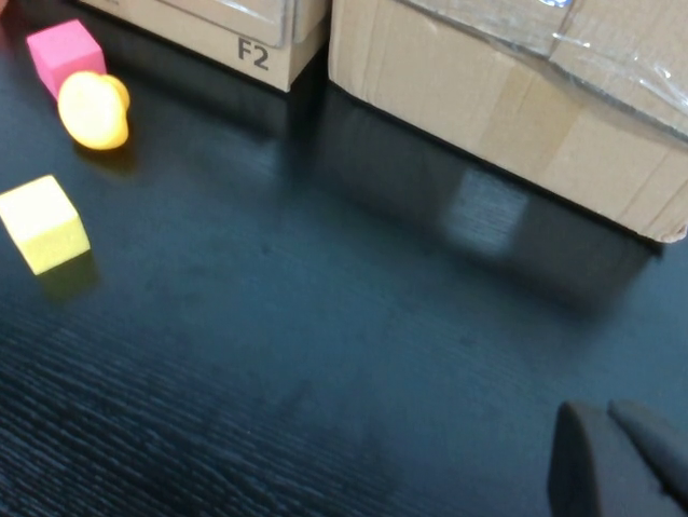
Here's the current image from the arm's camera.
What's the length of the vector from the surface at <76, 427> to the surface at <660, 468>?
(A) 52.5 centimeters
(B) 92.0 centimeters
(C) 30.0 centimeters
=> (C)
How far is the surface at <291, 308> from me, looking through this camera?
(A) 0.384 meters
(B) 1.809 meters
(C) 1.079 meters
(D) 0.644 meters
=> (A)
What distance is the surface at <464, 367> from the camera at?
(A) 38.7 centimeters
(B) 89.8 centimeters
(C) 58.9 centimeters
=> (A)
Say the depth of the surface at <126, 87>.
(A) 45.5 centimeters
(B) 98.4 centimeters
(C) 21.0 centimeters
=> (A)
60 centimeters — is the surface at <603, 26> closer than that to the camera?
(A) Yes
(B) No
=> (A)
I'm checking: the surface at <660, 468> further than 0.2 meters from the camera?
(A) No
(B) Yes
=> (A)
